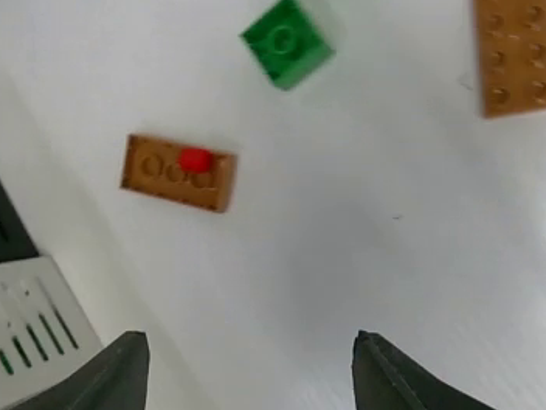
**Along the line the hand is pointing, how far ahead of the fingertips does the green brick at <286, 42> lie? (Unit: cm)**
around 19.0 centimetres

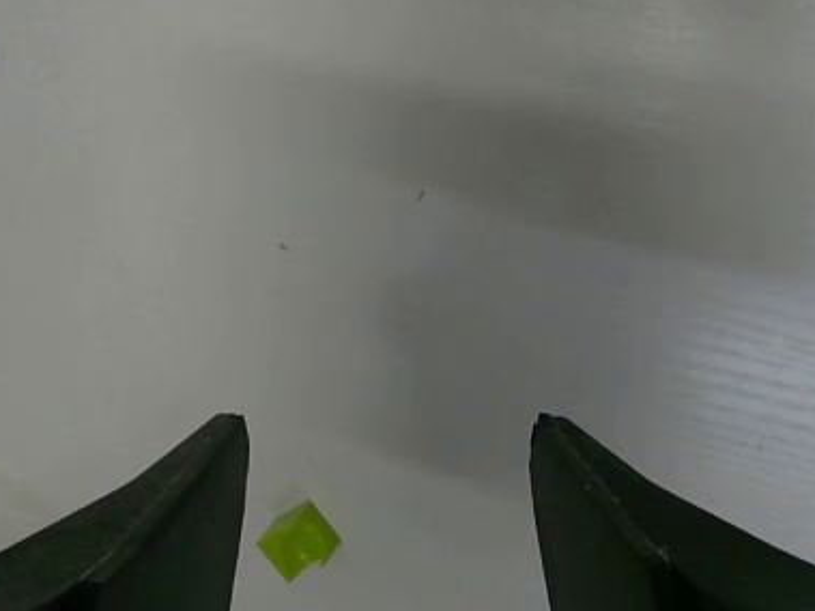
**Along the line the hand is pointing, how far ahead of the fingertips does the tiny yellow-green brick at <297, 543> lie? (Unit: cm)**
around 2.9 centimetres

